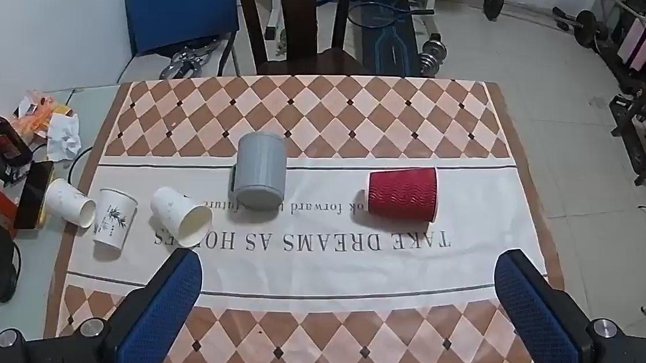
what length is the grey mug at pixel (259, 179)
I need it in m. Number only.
0.123
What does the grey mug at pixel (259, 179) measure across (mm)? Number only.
80
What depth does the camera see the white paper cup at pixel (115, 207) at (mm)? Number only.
471
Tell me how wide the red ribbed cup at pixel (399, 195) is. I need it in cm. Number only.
10.3
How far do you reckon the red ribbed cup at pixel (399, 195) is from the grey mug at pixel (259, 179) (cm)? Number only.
20.8
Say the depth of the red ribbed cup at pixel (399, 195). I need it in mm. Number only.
518
